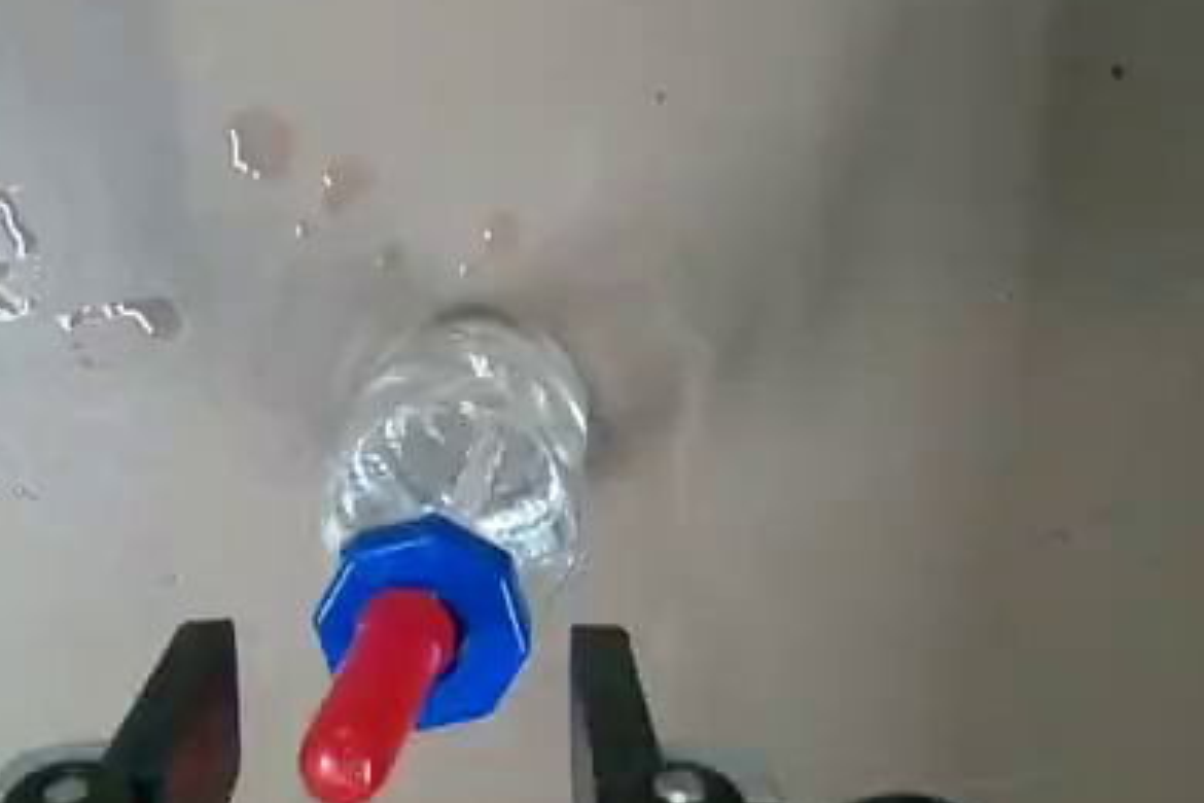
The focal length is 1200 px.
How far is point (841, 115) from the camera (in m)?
0.277
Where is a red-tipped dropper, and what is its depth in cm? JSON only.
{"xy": [396, 656], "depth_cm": 17.8}
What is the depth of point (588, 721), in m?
0.122
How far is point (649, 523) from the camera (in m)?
0.303
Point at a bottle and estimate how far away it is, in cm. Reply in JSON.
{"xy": [458, 461], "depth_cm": 22.8}
